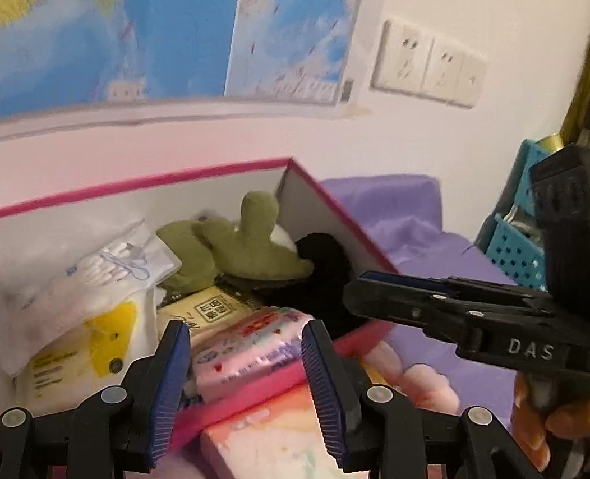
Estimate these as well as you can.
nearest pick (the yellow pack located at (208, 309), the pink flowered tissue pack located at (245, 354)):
the pink flowered tissue pack
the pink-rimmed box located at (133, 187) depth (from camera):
0.23 meters
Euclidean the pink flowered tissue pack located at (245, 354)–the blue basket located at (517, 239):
0.80 meters
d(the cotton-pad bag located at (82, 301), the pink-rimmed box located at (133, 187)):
0.09 meters
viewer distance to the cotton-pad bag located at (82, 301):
0.19 meters
